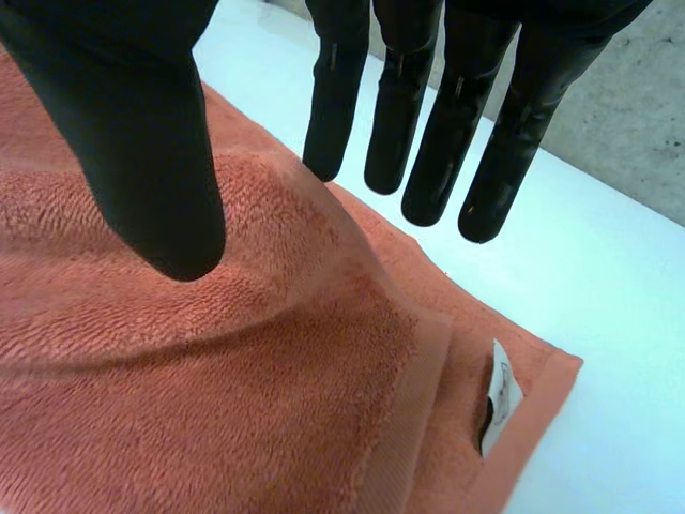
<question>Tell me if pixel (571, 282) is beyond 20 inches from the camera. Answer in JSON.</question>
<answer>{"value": false}</answer>
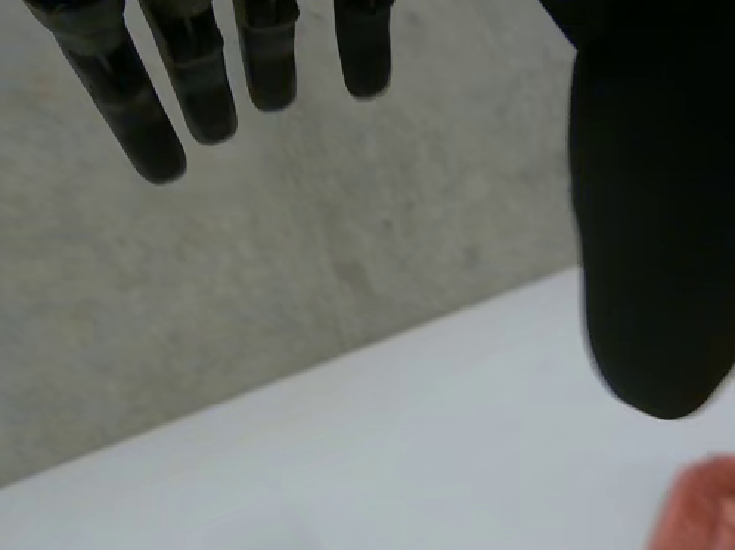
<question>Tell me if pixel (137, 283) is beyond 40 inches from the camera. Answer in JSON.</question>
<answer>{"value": false}</answer>
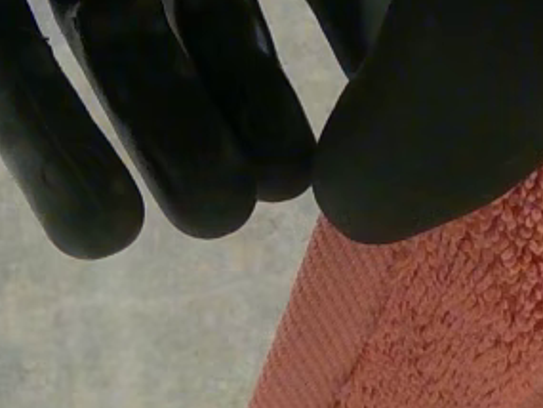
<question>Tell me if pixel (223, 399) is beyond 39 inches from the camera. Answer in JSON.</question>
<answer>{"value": false}</answer>
